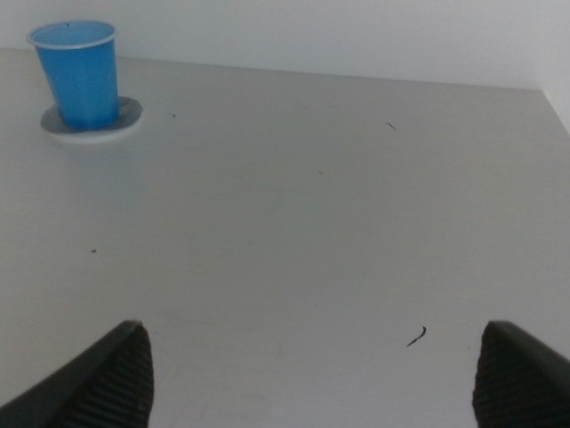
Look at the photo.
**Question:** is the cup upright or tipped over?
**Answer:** It's standing upright.

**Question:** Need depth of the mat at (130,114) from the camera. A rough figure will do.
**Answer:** 51 centimetres.

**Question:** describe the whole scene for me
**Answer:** The view looks over a mostly bare, pale grey surface with a pale wall behind it. A blue cup sits on a round disc at the far left, and there are a few dark marks scattered on the surface. The two dark gripper fingers show at the bottom corners, with nothing between them.

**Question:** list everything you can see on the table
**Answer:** A blue cup, a round grey and white coaster-like disc under it, and a few small dark marks or specks.

